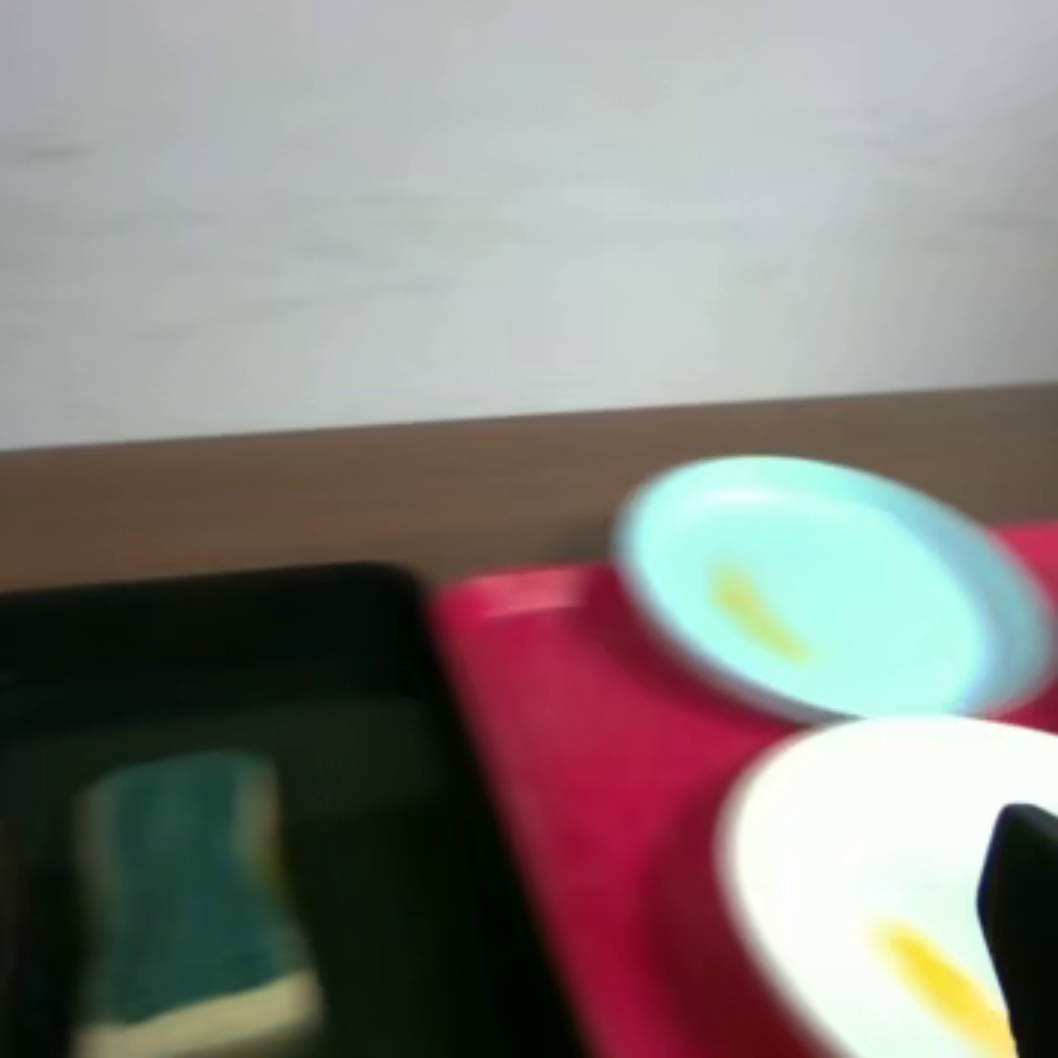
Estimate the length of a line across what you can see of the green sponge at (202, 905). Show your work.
Physical size ~ 5.5 cm
Opposite edges: (88, 905), (285, 905)
Size in the image = 285 - 88 = 197 px
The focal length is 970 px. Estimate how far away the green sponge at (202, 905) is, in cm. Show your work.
Distance from the camera = focal length * physical size / size in the image = 970 * 5.5 / 197 = 27.1 cm
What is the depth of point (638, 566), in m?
0.435
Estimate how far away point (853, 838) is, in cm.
32.9
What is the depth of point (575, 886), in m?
0.314
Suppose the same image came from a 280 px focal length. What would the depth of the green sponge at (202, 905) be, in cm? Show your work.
Distance from the camera = focal length * physical size / size in the image = 280 * 5.5 / 197 = 7.8 cm
